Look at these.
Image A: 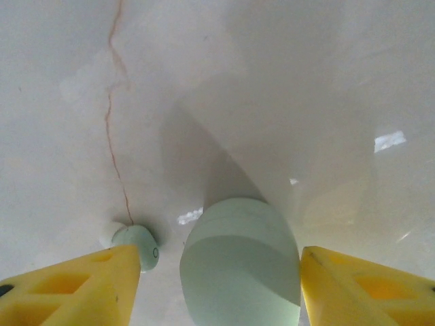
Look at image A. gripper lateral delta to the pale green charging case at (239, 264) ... right 5 mm
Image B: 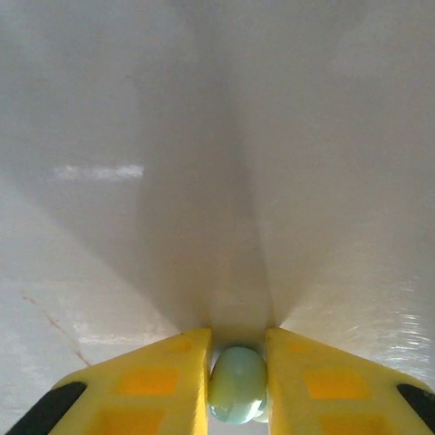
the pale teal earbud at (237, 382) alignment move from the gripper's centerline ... left 1 mm; down 1 mm
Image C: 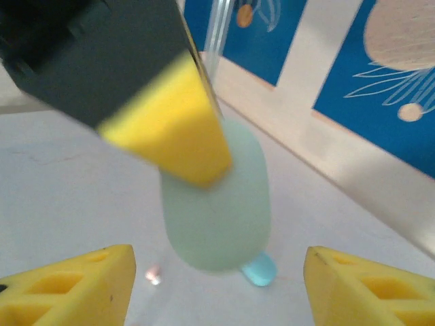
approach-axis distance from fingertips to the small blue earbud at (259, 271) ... 200 mm
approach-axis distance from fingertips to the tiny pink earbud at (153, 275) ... 180 mm
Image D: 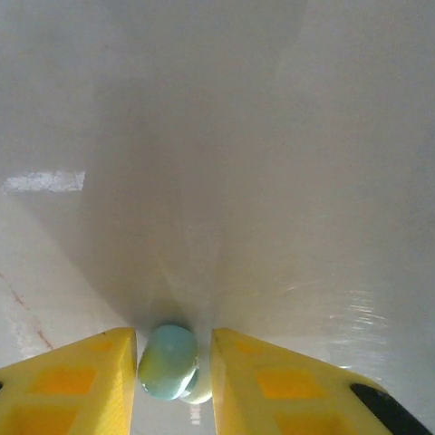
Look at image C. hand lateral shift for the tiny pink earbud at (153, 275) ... left 87 mm
